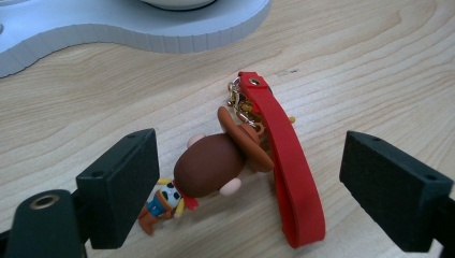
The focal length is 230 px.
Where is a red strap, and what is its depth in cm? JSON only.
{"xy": [298, 201], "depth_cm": 10.4}
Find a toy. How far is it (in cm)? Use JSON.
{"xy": [210, 163], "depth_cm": 10.7}
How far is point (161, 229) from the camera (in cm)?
11.4
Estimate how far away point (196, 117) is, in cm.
14.7
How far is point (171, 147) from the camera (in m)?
0.14
